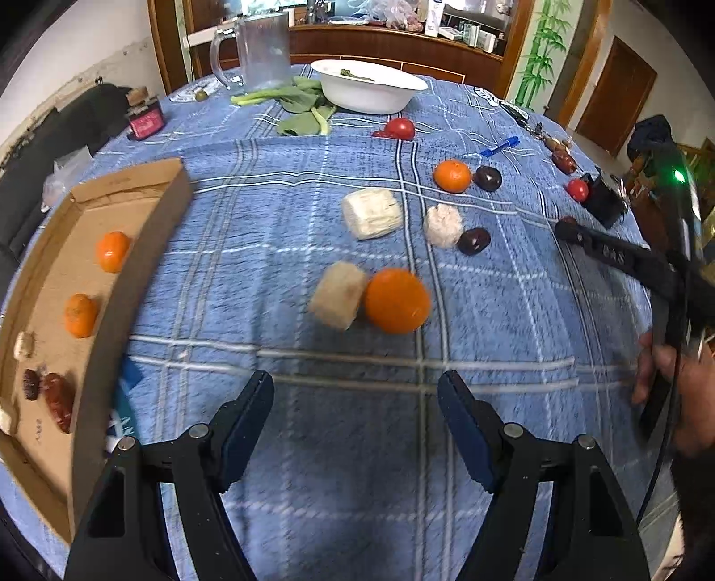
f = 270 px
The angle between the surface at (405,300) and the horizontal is 19°.
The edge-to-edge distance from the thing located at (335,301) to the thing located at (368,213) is 3.2 cm.
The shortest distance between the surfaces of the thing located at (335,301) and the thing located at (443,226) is 6.5 cm.
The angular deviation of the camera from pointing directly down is 30°.
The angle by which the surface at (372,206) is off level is 20°.
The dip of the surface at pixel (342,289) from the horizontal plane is 3°.
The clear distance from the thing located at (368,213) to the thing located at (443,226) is 2.0 cm.
